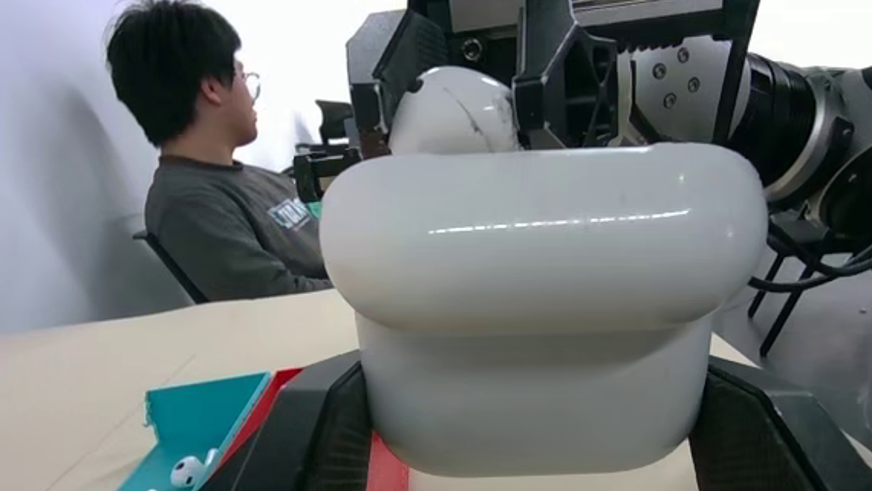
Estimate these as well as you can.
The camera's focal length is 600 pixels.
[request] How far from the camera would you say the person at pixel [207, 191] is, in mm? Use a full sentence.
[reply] The distance between the lens and the person at pixel [207, 191] is 958 millimeters.
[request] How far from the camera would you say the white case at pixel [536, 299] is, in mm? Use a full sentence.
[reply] The distance between the lens and the white case at pixel [536, 299] is 71 millimeters.
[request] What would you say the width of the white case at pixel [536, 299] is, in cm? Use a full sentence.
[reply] Edge to edge, the white case at pixel [536, 299] spans 4.8 centimeters.
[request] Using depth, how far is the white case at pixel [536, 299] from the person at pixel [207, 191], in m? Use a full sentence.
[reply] The direct distance between the white case at pixel [536, 299] and the person at pixel [207, 191] works out to 1.018 meters.
